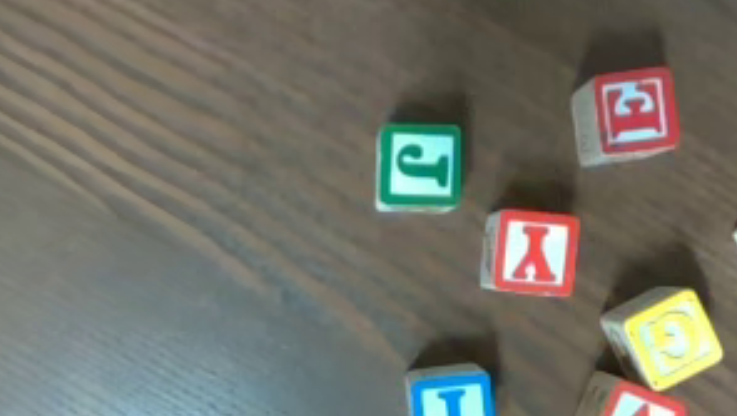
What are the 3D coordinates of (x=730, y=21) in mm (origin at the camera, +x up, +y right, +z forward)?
(76, 148, 342)

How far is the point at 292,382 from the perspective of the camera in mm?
326

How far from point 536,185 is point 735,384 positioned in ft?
0.387

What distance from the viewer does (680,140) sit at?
338 millimetres

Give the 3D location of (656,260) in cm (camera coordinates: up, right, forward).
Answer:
(-2.2, 11.8, 33.4)

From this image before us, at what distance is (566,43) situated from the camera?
0.339 meters

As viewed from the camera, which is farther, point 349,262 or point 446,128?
point 349,262

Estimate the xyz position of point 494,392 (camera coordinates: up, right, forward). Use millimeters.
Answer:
(-76, 52, 328)

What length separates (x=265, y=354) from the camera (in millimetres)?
326

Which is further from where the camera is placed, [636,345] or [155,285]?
[155,285]

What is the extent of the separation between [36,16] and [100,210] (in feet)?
0.269

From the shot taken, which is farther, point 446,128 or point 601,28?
point 601,28

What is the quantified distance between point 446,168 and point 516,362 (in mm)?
88

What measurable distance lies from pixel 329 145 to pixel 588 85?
0.338 ft

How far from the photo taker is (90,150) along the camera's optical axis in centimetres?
33.1

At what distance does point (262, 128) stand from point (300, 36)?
0.131 ft

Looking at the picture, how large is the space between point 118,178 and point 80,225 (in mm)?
24

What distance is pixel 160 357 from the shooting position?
325 millimetres

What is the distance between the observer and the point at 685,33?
34.1 cm

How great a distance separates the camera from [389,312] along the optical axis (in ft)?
1.080

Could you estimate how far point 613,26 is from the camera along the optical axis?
34.0 centimetres
